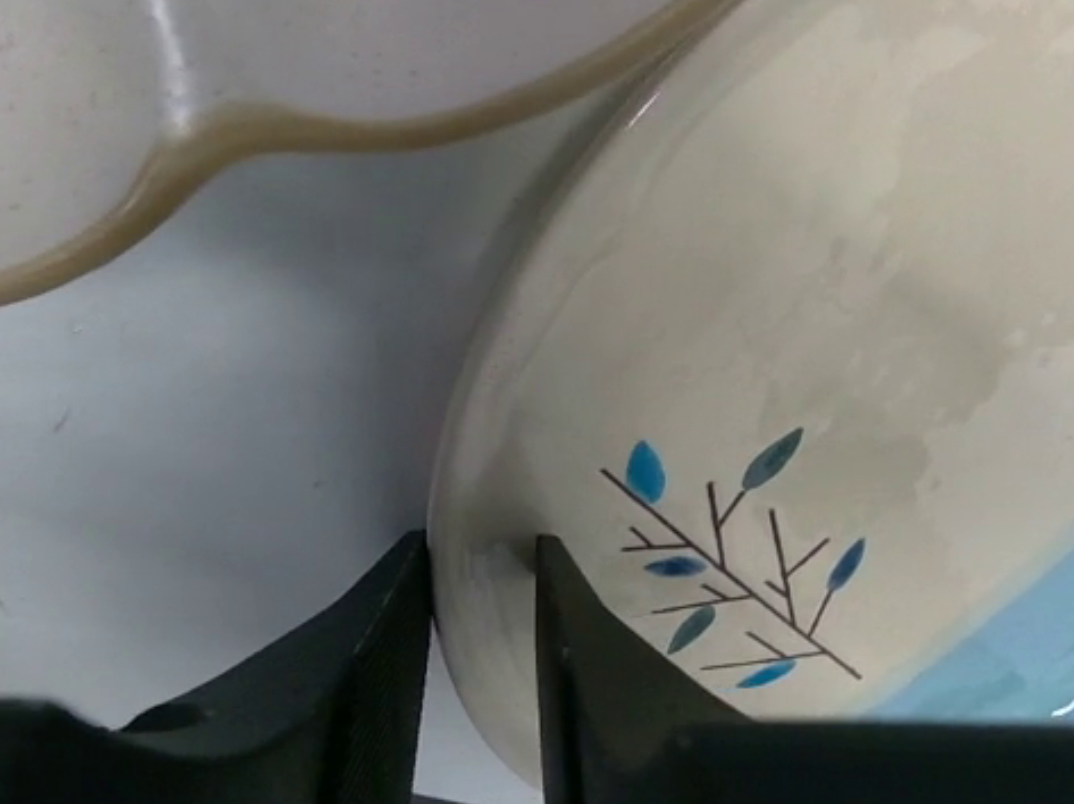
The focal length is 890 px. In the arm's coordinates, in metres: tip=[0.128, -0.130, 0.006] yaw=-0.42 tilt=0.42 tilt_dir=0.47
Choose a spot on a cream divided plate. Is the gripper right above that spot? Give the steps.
Cream divided plate: at (132, 26)
Where the gripper would land: (479, 545)
Gap right in the image ~ -0.039 m
Gap up in the image ~ 0.081 m
Image right, in the arm's axes = (cos(yaw), sin(yaw)) = (cos(-0.42), sin(-0.42)) = (0.913, -0.408)
Image up, in the arm's axes = (-sin(yaw), cos(yaw)) = (0.408, 0.913)
Move = gap right * image right + gap up * image up = -0.039 * (0.913, -0.408) + 0.081 * (0.408, 0.913) = (-0.003, 0.090) m
Goal = tip + move = (0.128, -0.130) + (-0.003, 0.090) = (0.125, -0.040) m
Length of the move = sqrt((-0.003)**2 + 0.090**2) = 0.090 m
Lined up (within 0.02 m)? 0.090 >= 0.02, so no
